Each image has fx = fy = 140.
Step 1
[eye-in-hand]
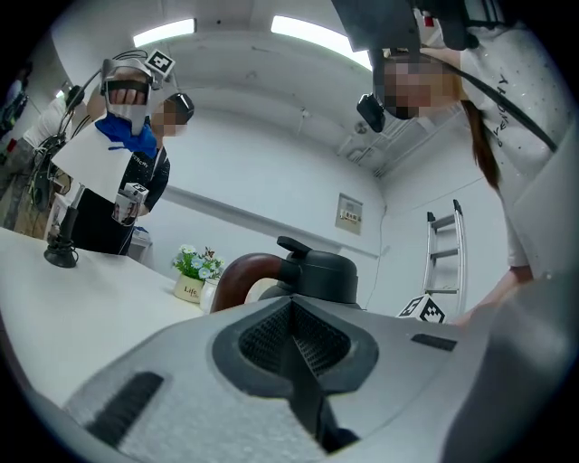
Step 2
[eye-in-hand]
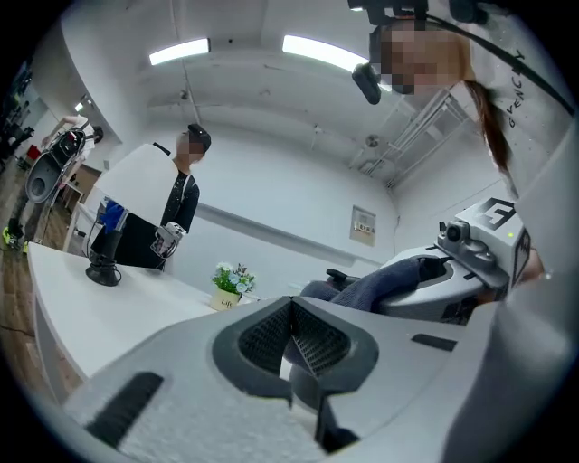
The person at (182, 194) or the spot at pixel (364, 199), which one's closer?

The person at (182, 194) sits closer.

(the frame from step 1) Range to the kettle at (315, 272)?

The kettle at (315, 272) sits about 0.13 meters away.

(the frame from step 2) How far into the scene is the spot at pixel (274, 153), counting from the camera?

2.09 meters from the camera.

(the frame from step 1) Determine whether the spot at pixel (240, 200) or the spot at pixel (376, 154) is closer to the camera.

That would be the spot at pixel (240, 200).

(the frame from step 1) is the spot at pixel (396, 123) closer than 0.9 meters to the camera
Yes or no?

No

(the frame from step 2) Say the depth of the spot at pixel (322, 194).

Depth: 2.00 meters.

